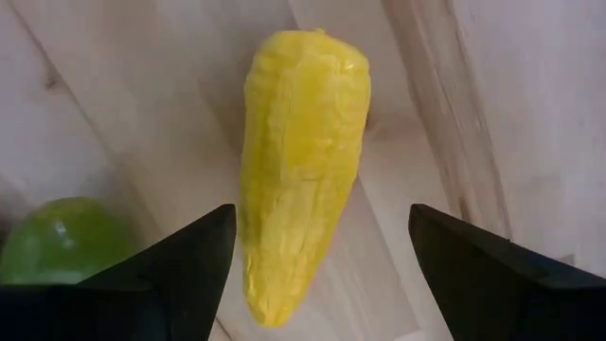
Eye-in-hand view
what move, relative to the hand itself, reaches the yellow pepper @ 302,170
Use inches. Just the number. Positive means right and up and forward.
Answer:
(-0.4, +0.9, -0.4)
